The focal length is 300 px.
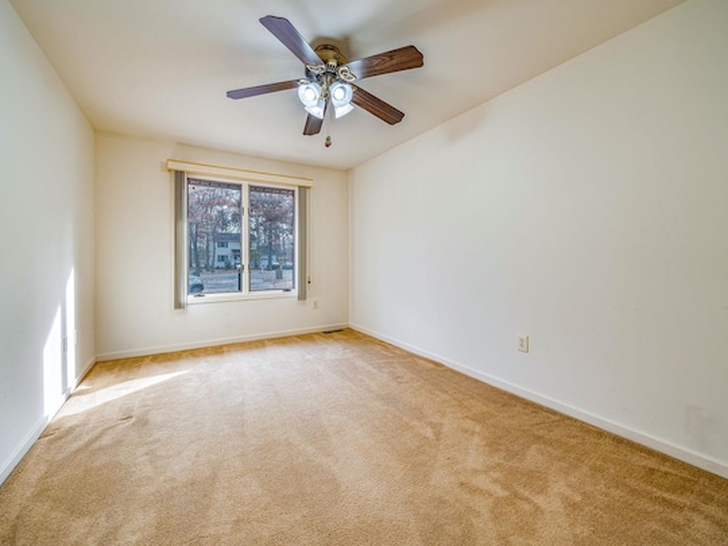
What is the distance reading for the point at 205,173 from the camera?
340cm

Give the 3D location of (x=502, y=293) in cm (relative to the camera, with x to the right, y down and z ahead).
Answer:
(111, 16, 252)

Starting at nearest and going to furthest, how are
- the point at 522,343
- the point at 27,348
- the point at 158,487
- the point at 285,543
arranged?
1. the point at 285,543
2. the point at 158,487
3. the point at 27,348
4. the point at 522,343

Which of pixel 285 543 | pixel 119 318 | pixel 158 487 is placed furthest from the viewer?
pixel 119 318

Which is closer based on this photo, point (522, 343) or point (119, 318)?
point (522, 343)

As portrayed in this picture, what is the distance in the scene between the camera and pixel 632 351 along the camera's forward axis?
1850 mm

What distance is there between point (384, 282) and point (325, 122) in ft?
6.40

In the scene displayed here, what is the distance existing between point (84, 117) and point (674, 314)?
15.0ft

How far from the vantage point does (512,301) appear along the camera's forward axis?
2.45 m

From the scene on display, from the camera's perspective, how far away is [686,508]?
1.35 metres

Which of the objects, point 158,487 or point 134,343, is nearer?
point 158,487

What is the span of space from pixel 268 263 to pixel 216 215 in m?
0.88

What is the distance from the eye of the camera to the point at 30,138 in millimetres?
1633

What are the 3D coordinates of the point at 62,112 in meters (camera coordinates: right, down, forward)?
(-2.22, -1.18, 2.09)

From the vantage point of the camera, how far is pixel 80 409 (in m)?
2.02

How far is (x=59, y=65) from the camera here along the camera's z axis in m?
1.92

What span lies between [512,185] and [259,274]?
3.03 metres

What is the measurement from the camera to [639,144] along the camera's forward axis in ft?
5.92

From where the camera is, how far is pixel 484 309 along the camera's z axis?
104 inches

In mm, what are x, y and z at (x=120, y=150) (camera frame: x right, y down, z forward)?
(-2555, -1284, 3018)

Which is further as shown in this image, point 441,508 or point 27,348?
point 27,348

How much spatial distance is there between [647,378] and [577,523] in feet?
3.33

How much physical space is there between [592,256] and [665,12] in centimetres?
132
